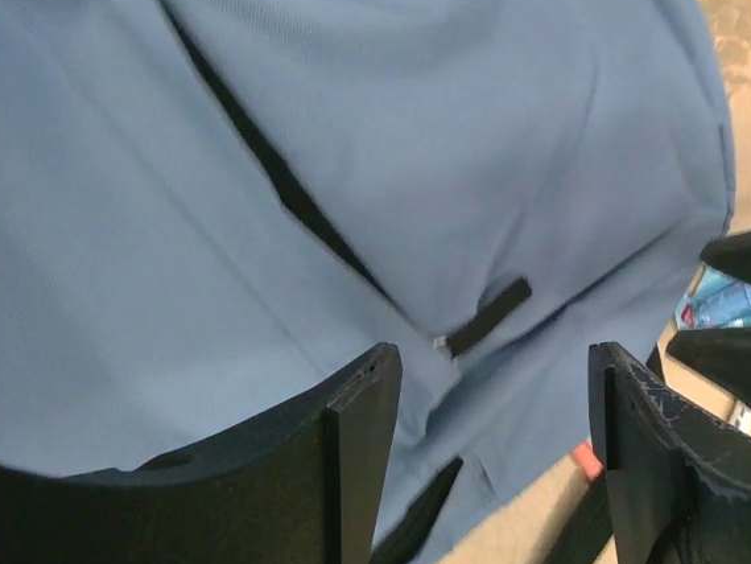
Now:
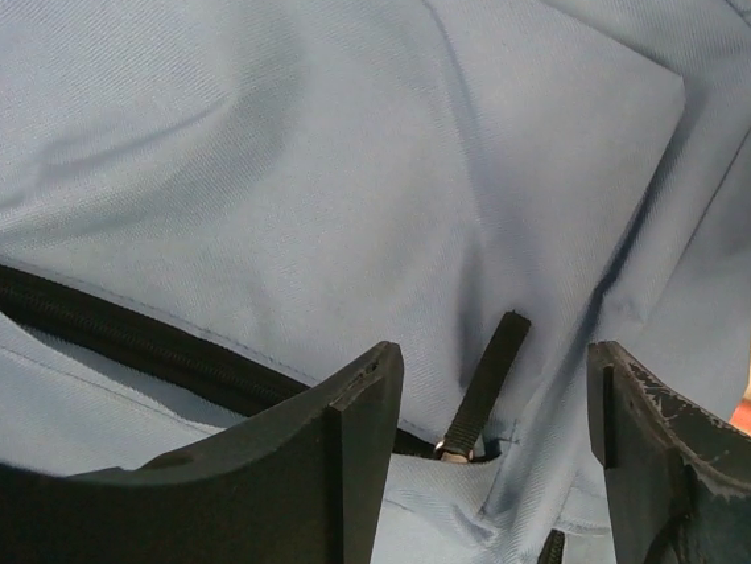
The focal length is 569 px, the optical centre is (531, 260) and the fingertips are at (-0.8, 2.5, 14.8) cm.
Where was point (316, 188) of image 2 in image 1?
[441, 111]
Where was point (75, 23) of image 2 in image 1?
out of view
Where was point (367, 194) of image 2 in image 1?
[474, 140]
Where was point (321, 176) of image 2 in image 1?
[450, 106]
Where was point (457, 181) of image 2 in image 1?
[534, 169]
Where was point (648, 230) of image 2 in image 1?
[618, 277]
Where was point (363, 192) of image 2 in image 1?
[473, 136]
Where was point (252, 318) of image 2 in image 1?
[330, 169]
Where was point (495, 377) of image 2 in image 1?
[492, 320]
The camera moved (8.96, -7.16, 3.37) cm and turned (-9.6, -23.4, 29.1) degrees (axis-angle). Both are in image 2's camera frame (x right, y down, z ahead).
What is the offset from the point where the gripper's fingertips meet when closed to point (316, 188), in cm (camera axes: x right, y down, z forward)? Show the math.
Match in image 1: (441, 111)
Lens distortion: small
Without the rotation = (441, 111) rotated by (9.6, 23.4, -29.1) degrees = (578, 16)
Shift in x = 578 - 316 = 262 px
Pixels from centre = 578 - 531 = 47 px
Depth = (focal length * move right - pixels from centre * move ahead) / shift = (569 * 8.96 - 47 * 3.37) / 262 = (5098.24 - 158.39) / 262 = 4939.85 / 262 = 18.9 cm
Right of the camera = (x - centre x) * depth / focal length = (316 - 531) * 18.9 / 569 = -7.1 cm
Down from the camera = (y - centre y) * depth / focal length = (188 - 260) * 18.9 / 569 = -2.4 cm
From the fingertips = (right, down, depth) - fingertips = (-7.1, -2.4, 18.9) - (-0.8, 2.5, 14.8) = (-6.3, -4.9, 4.1) cm
Between the fingers? no
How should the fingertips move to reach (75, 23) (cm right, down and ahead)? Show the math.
Match in image 1: out of view, so can't triangulate
Depth by eye: about 17.5 cm
Right of the camera: about -14.2 cm
Down from the camera: about -7.4 cm
From the fingertips = (right, down, depth) - fingertips = (-14.2, -7.4, 17.5) - (-0.8, 2.5, 14.8) = (-13.4, -9.9, 2.7) cm
Between the fingers? no
